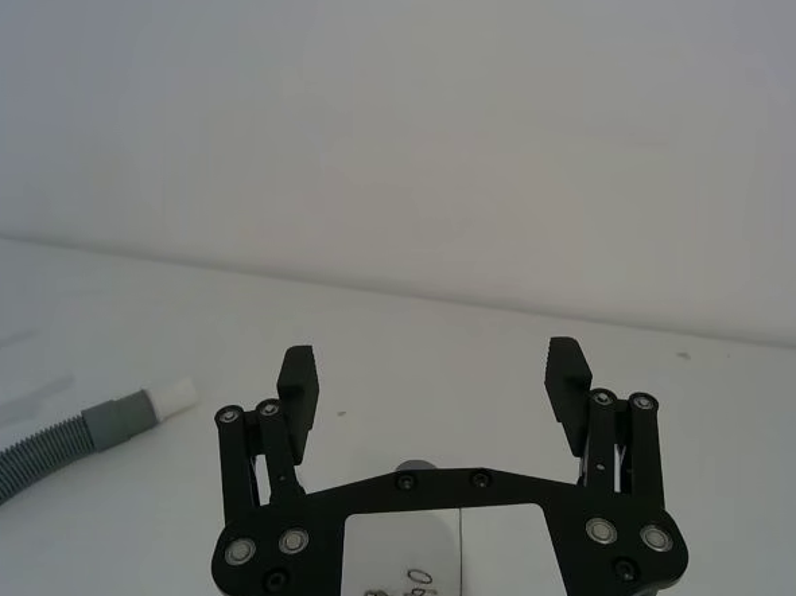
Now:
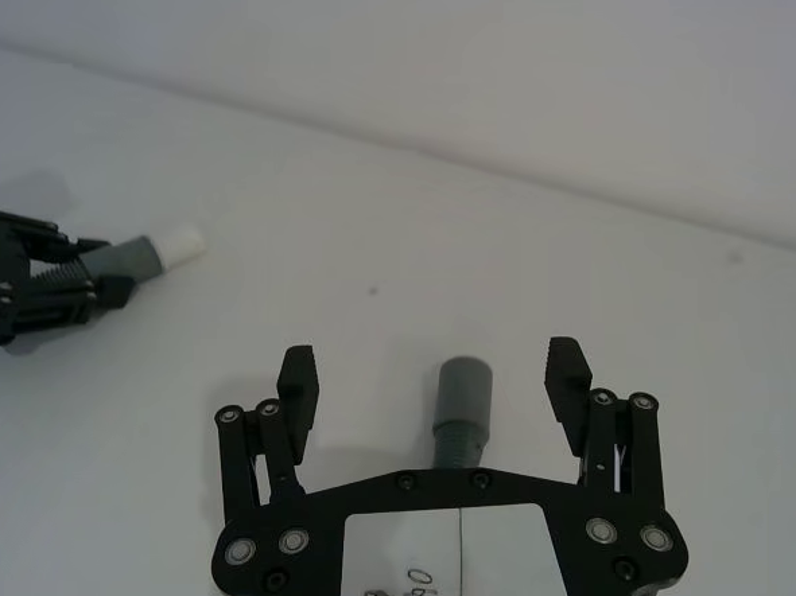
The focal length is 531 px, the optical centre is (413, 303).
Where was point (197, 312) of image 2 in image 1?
[186, 456]
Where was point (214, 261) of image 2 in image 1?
[205, 410]
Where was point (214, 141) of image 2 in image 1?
[212, 310]
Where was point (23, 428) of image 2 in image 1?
[14, 575]
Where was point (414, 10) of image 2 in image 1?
[370, 189]
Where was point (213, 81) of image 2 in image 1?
[214, 262]
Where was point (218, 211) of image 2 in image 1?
[212, 368]
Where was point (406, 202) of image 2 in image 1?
[379, 345]
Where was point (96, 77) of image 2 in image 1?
[117, 269]
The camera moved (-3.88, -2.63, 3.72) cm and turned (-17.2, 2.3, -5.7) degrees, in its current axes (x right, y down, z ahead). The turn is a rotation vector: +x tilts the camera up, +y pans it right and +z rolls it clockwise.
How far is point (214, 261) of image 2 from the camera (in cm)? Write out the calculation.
In image 1: (205, 410)
Lens distortion: small
With the camera's turn undone = (205, 410) rotated by (17.2, -2.3, 5.7) degrees = (180, 227)
Disparity in x = 180 - 214 = -34 px
Pixels from centre = 180 - 413 = -233 px
Depth = (focal length * move right - pixels from centre * move ahead) / disparity = (531 * (-3.88) - (-233) * 3.72) / (-34) = (-2060.28 - (-866.76)) / (-34) = -1193.52 / (-34) = 35.1 cm
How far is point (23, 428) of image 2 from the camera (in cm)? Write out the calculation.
In image 1: (14, 575)
Lens distortion: small
With the camera's turn undone = (14, 575) rotated by (17.2, -2.3, 5.7) degrees = (1, 363)
Disparity in y = 363 - 428 = -65 px
Pixels from centre = 363 - 303 = 60 px
Depth = (focal length * move down - pixels from centre * move ahead) / disparity = (531 * (-2.63) - 60 * 3.72) / (-65) = (-1396.53 - 223.2) / (-65) = -1619.73 / (-65) = 24.9 cm
